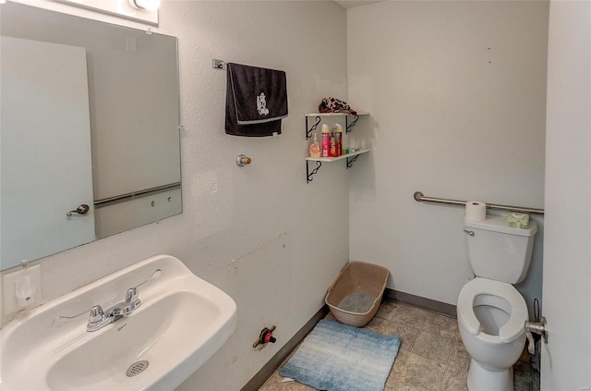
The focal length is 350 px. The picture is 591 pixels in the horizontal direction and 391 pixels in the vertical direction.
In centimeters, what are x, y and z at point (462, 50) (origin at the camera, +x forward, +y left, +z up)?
(225, -108, 94)

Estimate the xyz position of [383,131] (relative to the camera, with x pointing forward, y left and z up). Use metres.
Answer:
(2.60, -0.66, 0.48)

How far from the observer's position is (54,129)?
3.44 feet

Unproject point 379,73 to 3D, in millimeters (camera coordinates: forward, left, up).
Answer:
(2535, -616, 889)

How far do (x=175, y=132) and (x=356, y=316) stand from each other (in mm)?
1707

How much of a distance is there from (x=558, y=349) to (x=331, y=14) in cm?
230

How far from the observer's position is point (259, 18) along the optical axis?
175 centimetres

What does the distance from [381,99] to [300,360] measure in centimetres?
187

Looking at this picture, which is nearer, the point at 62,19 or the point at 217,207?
the point at 62,19

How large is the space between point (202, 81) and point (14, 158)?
74 centimetres

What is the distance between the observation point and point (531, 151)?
212 cm

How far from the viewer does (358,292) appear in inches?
113

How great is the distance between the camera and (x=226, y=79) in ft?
5.12

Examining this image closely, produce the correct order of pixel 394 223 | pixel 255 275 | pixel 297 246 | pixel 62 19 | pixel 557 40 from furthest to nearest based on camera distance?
pixel 394 223 > pixel 297 246 > pixel 255 275 > pixel 62 19 > pixel 557 40

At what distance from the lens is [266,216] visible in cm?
192

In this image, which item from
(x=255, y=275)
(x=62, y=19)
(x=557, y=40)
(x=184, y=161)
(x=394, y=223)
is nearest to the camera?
(x=557, y=40)

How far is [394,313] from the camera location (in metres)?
2.65

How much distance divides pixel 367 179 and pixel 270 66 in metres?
1.27

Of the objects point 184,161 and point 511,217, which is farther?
point 511,217

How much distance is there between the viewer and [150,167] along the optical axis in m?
1.34

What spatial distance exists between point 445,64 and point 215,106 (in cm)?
162

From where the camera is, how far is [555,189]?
2.68 ft

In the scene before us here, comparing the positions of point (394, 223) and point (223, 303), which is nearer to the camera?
point (223, 303)
